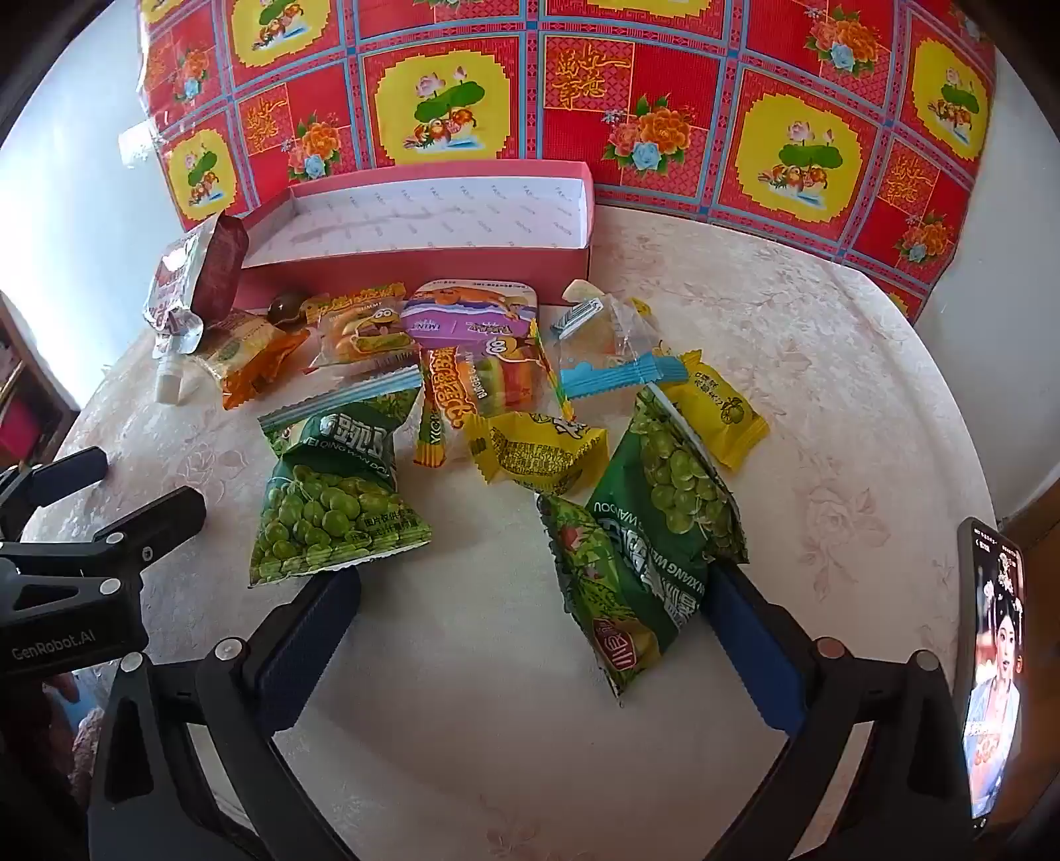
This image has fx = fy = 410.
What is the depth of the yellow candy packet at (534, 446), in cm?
11.6
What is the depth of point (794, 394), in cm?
15.9
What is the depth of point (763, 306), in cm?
20.2
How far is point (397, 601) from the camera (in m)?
0.105
